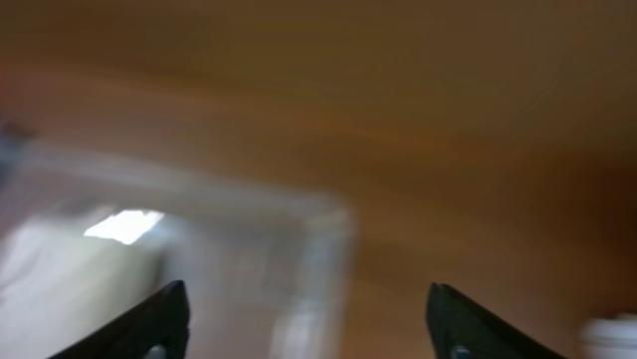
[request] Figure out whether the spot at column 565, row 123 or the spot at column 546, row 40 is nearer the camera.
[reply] spot at column 546, row 40
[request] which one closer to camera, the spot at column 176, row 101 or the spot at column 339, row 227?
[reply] spot at column 339, row 227
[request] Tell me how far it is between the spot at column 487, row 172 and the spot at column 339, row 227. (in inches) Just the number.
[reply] 9.3
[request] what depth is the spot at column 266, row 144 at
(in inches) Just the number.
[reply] 18.5
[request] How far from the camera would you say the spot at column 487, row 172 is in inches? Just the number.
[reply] 18.5
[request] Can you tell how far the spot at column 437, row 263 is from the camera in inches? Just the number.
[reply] 16.1
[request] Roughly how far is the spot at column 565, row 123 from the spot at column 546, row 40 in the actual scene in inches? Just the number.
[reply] 6.2
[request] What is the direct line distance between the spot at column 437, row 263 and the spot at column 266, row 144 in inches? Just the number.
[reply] 11.2
